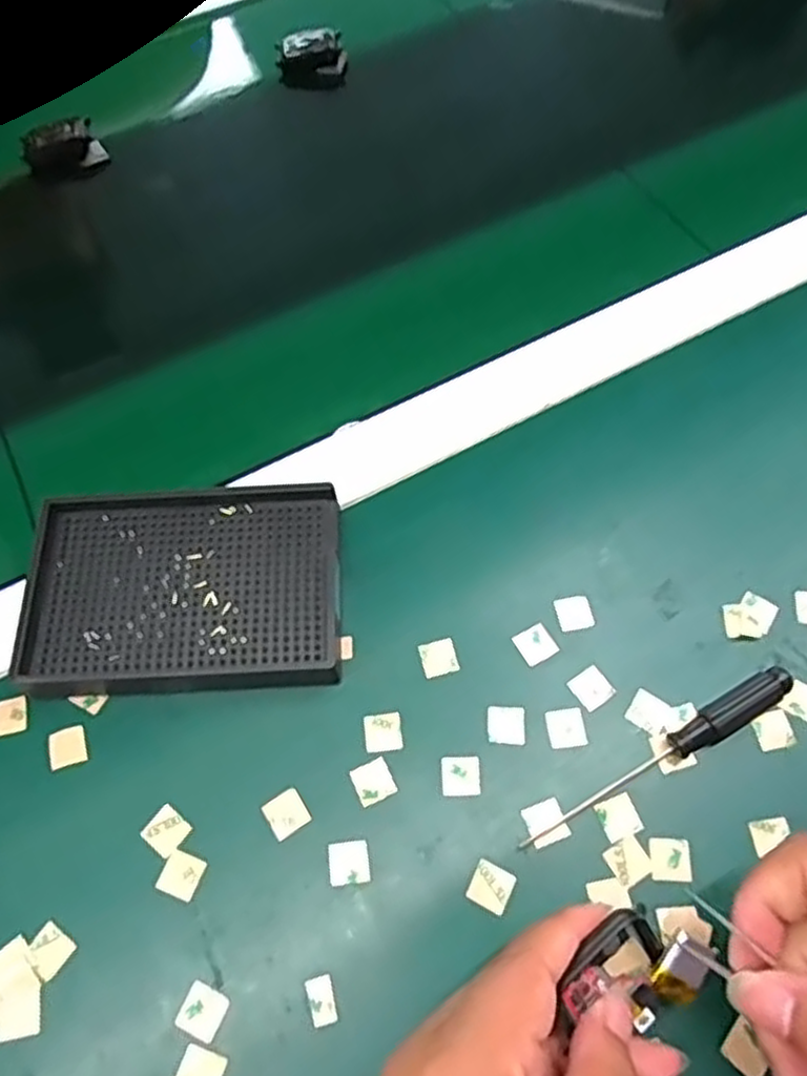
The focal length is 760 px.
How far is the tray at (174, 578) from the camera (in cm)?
34.5
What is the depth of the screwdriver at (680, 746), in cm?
31.0
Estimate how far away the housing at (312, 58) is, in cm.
55.7
